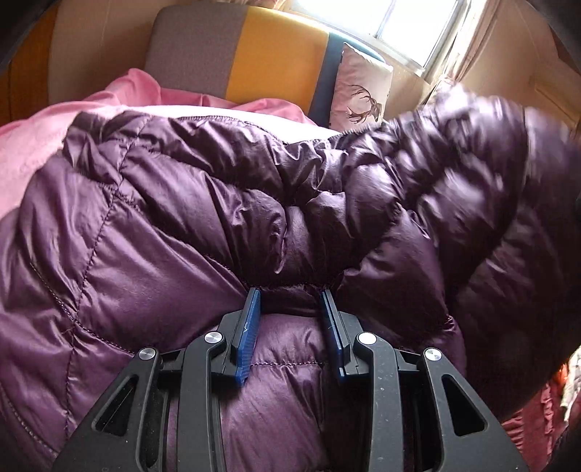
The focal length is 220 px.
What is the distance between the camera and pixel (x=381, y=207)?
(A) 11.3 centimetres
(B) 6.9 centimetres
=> A
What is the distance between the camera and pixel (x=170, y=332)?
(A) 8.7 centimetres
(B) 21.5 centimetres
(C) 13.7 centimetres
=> A
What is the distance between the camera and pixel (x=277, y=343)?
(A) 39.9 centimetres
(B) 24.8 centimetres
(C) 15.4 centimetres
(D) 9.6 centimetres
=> D
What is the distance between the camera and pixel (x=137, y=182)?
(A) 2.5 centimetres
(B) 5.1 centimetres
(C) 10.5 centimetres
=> C
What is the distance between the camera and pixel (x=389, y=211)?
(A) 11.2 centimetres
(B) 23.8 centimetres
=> A
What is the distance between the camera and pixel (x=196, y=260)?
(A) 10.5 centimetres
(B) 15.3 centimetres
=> A
